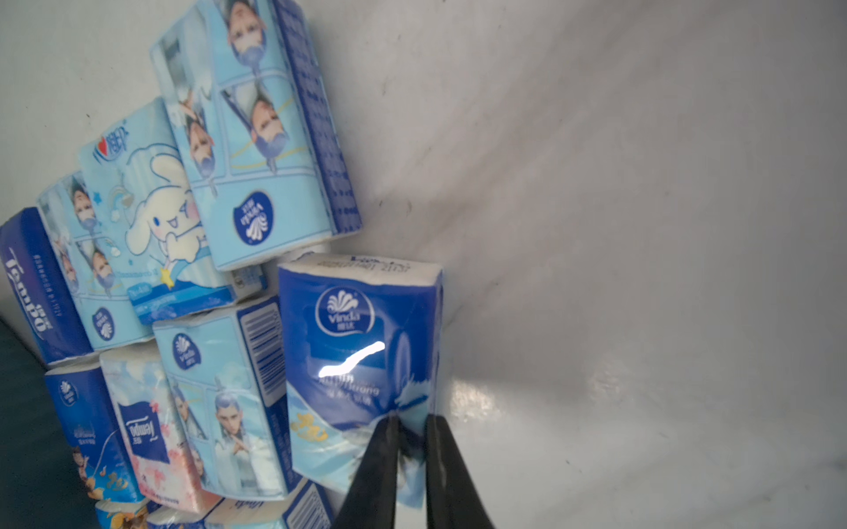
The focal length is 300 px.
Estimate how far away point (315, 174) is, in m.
0.091
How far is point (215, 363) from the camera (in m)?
0.114
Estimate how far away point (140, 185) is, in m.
0.108
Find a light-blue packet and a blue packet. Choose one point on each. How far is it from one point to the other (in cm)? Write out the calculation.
Light-blue packet: pixel (133, 173), depth ≈ 10.9 cm
Blue packet: pixel (236, 68), depth ≈ 8.7 cm
Gap across the image ≈ 5.5 cm
Depth gap = 10.9 - 8.7 = 2.2 cm
Distance = √(gap across the image² + depth gap²) = √(5.5² + 2.2²) = 5.9 cm
